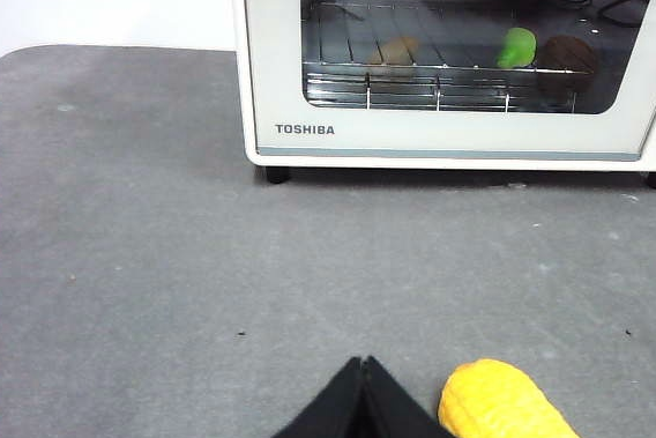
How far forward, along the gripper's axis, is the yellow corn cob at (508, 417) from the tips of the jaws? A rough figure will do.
around 7 centimeters

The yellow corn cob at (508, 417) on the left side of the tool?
no

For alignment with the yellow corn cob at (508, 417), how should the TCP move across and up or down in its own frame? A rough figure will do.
6 centimeters right / 5 centimeters down

